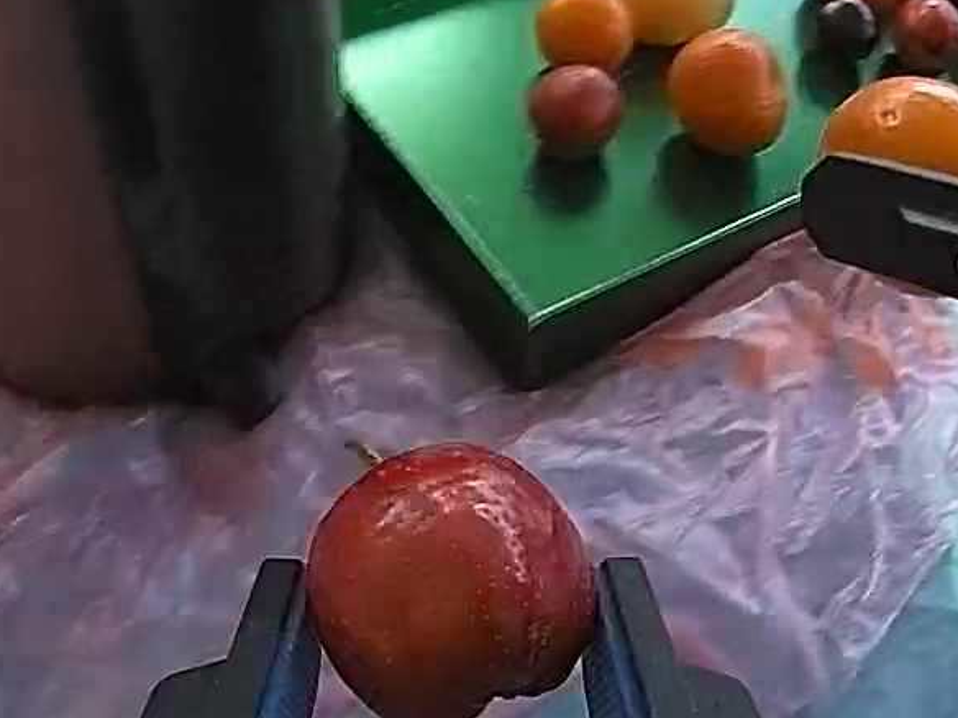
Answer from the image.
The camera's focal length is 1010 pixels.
To make the orange near (926, 131) as far from the camera as the red apple near (448, 582), which way would the orange near (926, 131) need to move, away from the camera or toward the camera?
=> Toward the camera
Were the wrist camera rolled upside down about its lens axis, would the orange near (926, 131) show up to the left or right of the red apple near (448, 582)?
=> Left
Which of the orange near (926, 131) or the red apple near (448, 582) could a straight wire from the camera reach using the shorter length?
=> The red apple
Reading the photo as a north-up map, which of the red apple near (448, 582) or the orange near (926, 131) would you reach first when walking in from its southern edge?
=> The red apple
If this photo were flipped top-to-bottom, on which side would the orange near (926, 131) appear, left or right?
=> Right
